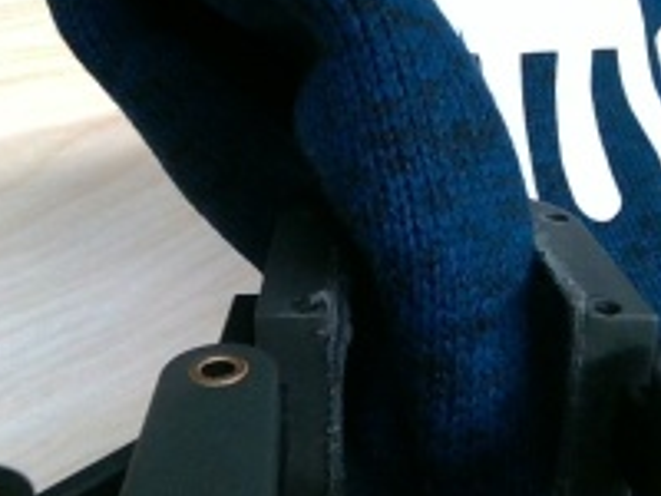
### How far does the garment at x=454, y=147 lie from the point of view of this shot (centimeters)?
It's about 8.0 cm away.

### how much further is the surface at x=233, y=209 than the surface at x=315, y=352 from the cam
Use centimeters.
It's 3.2 cm deeper.

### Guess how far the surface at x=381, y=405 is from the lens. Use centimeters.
9.0 cm from the camera.

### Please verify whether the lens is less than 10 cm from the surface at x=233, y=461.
Yes

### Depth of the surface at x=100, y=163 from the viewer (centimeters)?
Looks like 28.5 cm.

